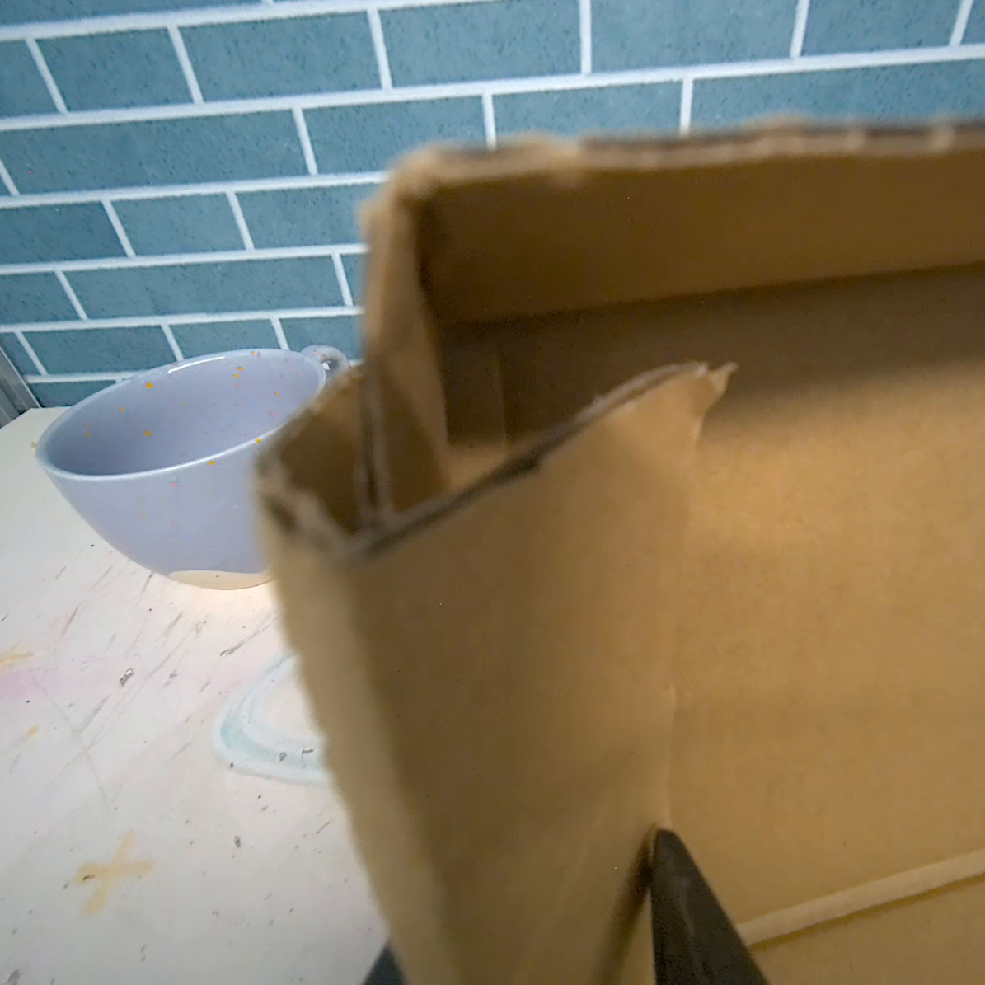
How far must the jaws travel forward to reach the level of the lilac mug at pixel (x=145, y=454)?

The lilac mug at pixel (x=145, y=454) is 8.4 inches ahead.

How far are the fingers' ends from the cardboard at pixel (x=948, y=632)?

About 3.2 inches.

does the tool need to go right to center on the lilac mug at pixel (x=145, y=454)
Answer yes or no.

no

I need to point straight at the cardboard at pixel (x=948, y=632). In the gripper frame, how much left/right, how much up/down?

The in-plane displacement from the gripper axis to the cardboard at pixel (x=948, y=632) amounts to 3.0 inches right and 0.9 inches up.

